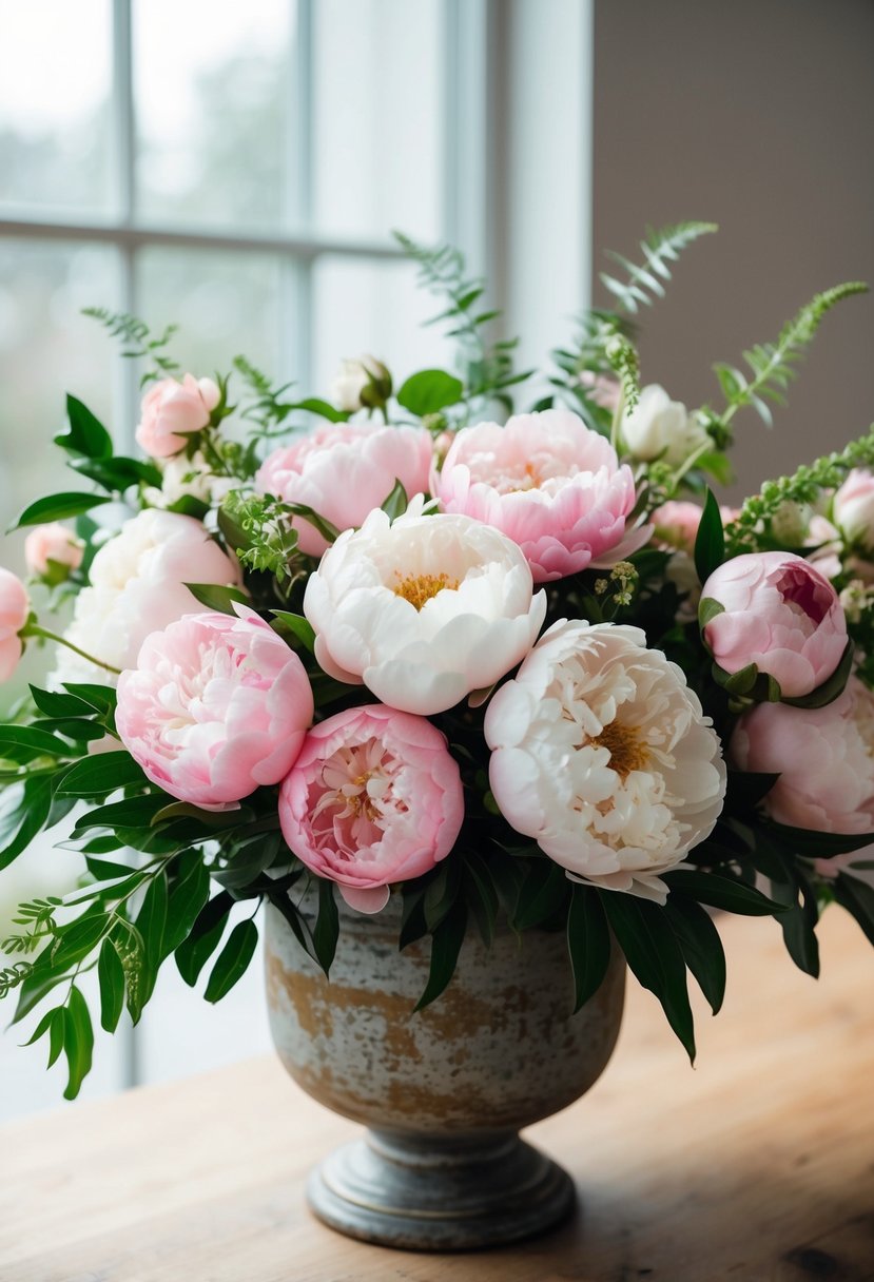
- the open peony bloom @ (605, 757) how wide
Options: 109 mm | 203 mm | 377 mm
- 109 mm
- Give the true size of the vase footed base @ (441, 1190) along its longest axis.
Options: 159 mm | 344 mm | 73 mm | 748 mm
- 159 mm
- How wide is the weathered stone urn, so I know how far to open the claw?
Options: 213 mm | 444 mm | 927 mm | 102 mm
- 213 mm
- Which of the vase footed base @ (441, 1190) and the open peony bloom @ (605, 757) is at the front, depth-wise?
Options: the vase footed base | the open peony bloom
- the open peony bloom
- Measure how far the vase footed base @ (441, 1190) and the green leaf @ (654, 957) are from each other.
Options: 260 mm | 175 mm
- 260 mm
